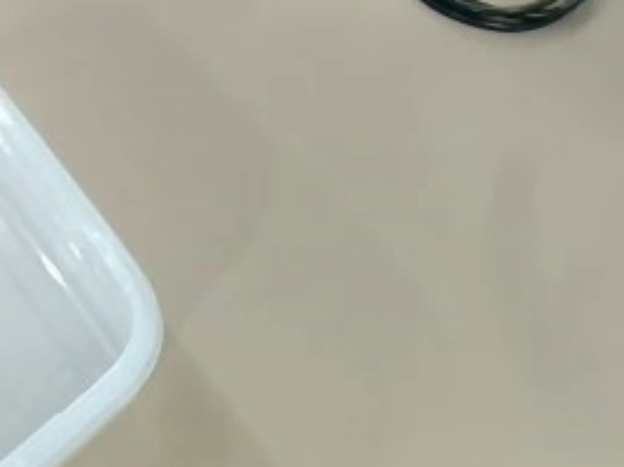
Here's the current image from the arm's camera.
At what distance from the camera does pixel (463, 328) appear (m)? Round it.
The depth is 0.46 m.
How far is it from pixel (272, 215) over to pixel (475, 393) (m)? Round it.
I get 0.15 m.
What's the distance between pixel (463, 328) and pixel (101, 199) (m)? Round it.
0.22 m or so.
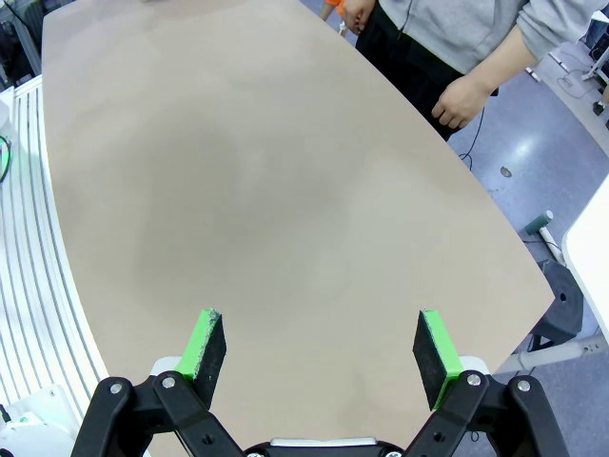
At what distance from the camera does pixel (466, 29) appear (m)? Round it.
The depth is 0.56 m.
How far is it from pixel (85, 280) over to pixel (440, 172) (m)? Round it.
I get 0.53 m.
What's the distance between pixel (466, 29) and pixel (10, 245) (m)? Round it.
1.02 m or so.
